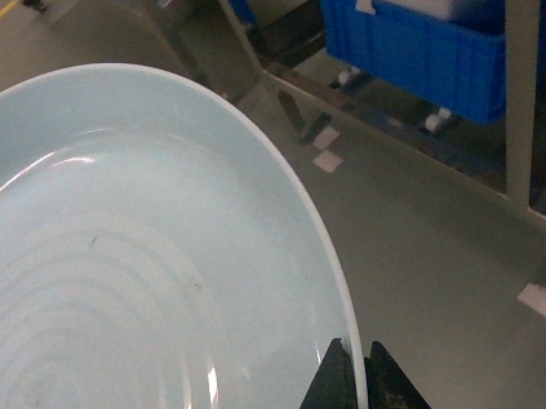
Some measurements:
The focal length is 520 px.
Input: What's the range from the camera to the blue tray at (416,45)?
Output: 92.0 cm
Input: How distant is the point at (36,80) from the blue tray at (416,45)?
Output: 87.1 cm
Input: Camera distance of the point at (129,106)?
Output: 14.6 cm
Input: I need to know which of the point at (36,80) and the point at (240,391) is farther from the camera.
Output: the point at (36,80)
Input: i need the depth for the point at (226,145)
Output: 12.6 cm
